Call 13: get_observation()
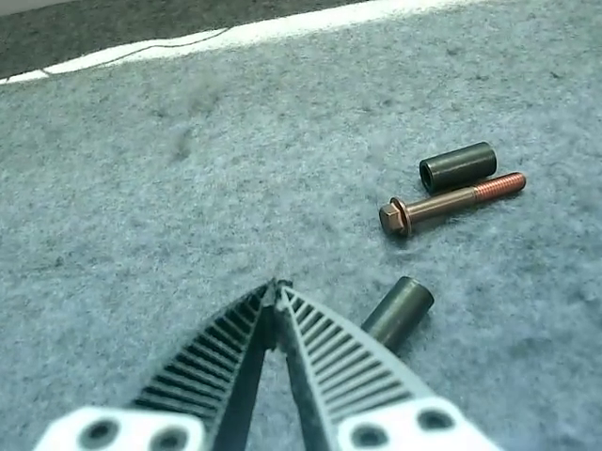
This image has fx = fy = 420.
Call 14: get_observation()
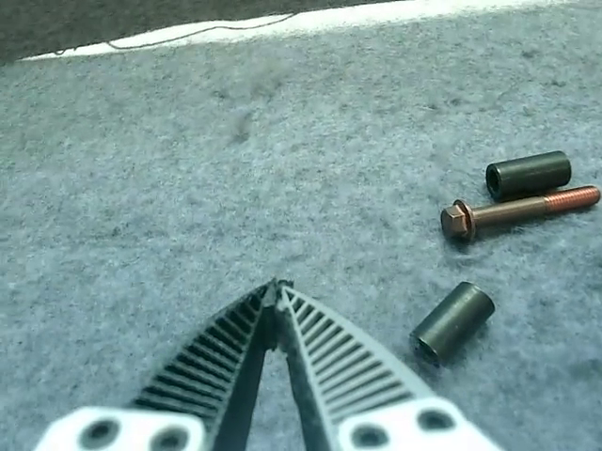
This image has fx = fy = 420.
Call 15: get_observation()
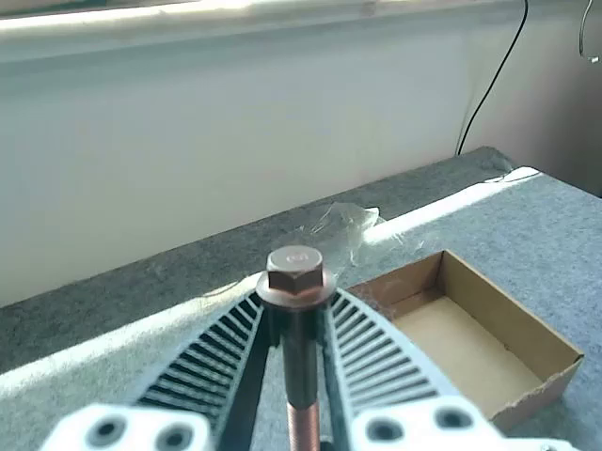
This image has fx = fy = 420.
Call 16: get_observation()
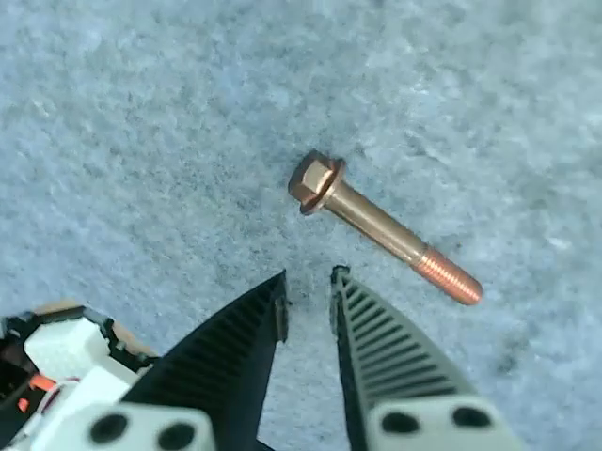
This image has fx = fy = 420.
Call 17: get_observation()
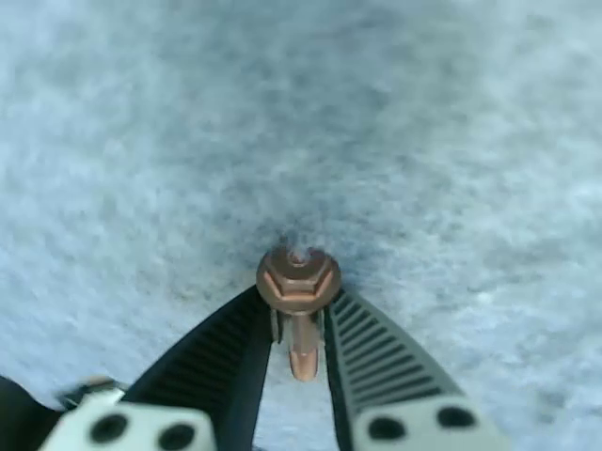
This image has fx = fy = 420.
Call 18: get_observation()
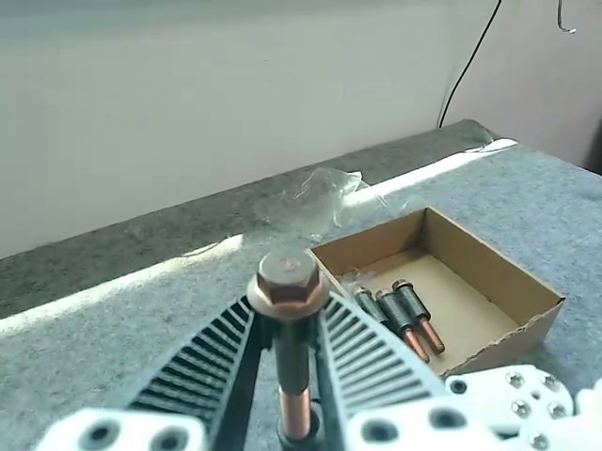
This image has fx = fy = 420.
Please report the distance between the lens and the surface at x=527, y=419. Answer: Roughly 0.129m
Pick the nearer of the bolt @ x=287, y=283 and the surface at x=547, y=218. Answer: The bolt @ x=287, y=283
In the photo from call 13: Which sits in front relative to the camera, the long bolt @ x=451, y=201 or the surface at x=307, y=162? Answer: The long bolt @ x=451, y=201
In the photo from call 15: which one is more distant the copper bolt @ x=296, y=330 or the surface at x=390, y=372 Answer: The copper bolt @ x=296, y=330
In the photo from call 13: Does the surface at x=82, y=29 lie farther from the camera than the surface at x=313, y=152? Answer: Yep
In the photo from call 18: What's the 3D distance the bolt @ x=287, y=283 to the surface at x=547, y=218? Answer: Roughly 0.494m
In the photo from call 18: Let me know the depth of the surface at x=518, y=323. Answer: Roughly 0.369m
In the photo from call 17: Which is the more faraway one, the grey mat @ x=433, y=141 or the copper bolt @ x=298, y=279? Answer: The copper bolt
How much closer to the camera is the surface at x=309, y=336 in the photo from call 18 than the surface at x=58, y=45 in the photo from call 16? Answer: 0.023m
